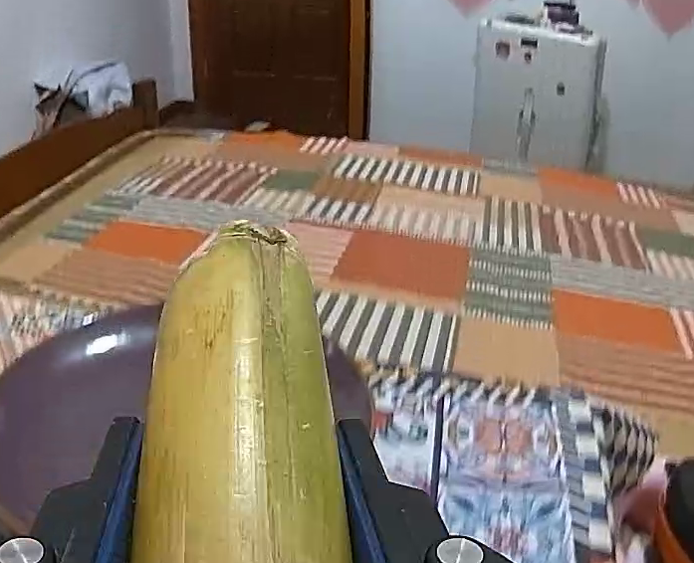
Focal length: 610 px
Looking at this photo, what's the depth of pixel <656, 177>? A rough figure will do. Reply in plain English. It's 201 centimeters away.
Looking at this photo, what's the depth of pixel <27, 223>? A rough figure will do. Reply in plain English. It's 96 centimeters away.
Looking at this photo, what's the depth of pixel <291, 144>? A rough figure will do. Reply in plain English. It's 135 centimeters away.
